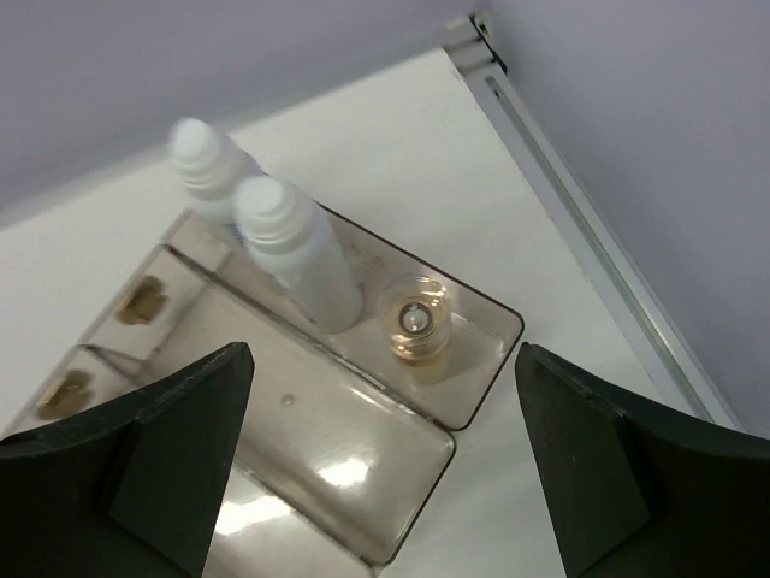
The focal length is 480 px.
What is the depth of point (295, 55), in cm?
42.0
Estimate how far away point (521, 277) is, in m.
0.34
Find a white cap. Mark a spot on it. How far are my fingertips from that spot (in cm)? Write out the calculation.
Where the fingertips would meet: pixel (380, 353), depth ≈ 14.9 cm
White cap: pixel (273, 211), depth ≈ 20.4 cm
Ahead = object depth - fingertip depth = 20.4 - 14.9 = 5.5 cm
Right of the fingertips ≈ -4.6 cm
Down from the fingertips ≈ -5.3 cm
Total distance = √(ahead² + right² + down²) = √(5.5² + (-4.6)² + (-5.3)²) = 8.9 cm
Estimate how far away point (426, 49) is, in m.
0.44
